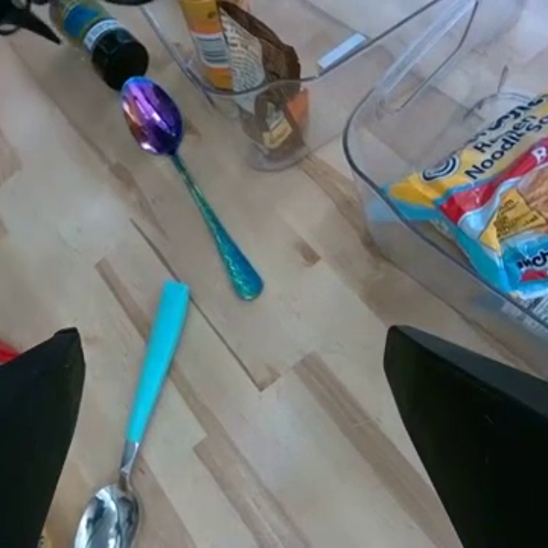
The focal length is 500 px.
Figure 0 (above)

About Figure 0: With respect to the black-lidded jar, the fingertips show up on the right side of the frame.
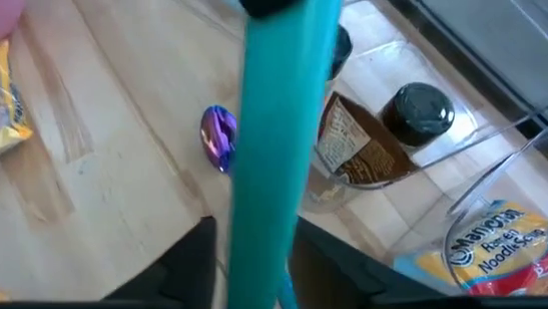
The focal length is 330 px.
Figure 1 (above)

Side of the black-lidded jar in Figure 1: right.
